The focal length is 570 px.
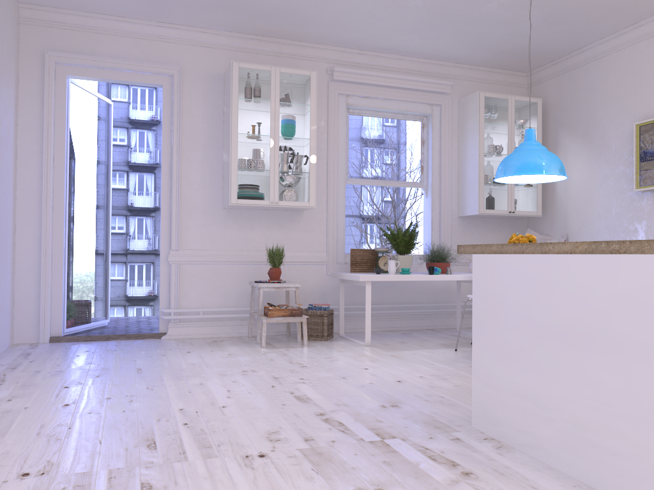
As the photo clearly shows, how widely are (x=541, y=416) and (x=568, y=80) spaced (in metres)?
4.91

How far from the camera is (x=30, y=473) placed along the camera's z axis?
6.62 ft

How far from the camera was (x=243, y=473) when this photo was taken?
203 cm

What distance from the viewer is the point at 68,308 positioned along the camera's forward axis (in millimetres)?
5304

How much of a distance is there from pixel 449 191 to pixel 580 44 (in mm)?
1948

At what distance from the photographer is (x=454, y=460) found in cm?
217

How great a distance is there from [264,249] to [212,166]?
95cm

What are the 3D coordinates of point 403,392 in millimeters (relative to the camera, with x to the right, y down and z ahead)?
(444, 850, 3270)

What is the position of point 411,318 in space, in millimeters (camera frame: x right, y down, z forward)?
(913, 796, 6108)

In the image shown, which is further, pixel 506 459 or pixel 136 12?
pixel 136 12

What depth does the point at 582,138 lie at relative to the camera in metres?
5.86

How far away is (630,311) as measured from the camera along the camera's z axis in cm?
180

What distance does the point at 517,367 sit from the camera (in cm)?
232

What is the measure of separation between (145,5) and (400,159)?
2.97 metres

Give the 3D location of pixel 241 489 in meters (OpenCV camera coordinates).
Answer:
(-0.29, 0.82, 1.90)

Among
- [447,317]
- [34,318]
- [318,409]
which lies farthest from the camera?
[447,317]

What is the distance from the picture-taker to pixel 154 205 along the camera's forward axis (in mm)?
8470

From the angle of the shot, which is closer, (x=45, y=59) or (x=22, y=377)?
(x=22, y=377)

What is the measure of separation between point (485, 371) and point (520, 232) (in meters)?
4.42

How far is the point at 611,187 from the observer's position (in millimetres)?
5496

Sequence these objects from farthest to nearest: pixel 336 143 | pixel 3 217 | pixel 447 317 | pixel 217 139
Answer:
1. pixel 447 317
2. pixel 336 143
3. pixel 217 139
4. pixel 3 217

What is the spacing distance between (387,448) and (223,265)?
3454mm

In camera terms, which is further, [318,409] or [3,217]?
[3,217]
